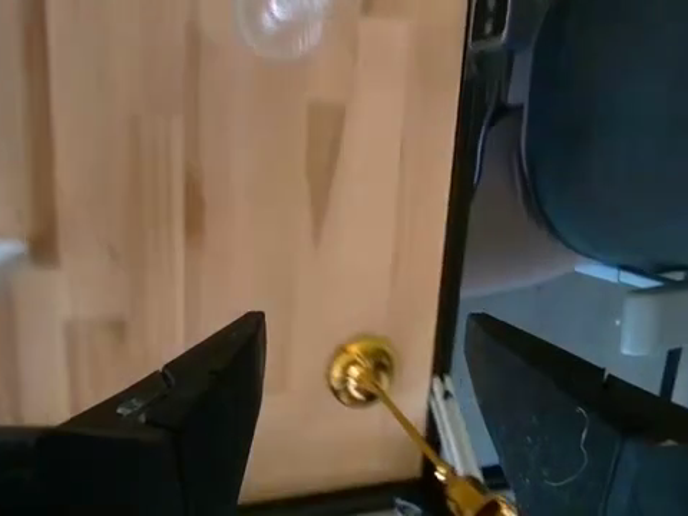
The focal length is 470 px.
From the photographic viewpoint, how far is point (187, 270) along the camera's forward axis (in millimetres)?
362

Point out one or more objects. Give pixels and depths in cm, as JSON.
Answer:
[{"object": "brass holder", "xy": [363, 371], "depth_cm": 41.9}]

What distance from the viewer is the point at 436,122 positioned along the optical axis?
40.5 centimetres

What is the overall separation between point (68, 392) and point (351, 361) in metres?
0.232

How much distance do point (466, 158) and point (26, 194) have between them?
0.351m

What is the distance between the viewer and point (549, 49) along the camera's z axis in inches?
23.62

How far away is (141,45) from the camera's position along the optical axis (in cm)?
32.1

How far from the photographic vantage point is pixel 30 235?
322 mm

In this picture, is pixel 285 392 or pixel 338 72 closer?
pixel 338 72

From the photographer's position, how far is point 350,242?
1.318ft

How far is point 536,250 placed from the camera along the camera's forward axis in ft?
2.302

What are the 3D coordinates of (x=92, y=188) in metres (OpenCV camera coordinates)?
(-0.183, -0.050, 0.329)

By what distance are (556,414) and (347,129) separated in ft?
1.103

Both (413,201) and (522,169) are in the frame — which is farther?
(522,169)

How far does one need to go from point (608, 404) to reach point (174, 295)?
343 millimetres

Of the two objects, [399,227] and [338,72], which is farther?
[399,227]

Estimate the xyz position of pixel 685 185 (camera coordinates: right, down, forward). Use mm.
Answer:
(382, -81, 530)

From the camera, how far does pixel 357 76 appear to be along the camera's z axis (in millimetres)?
376
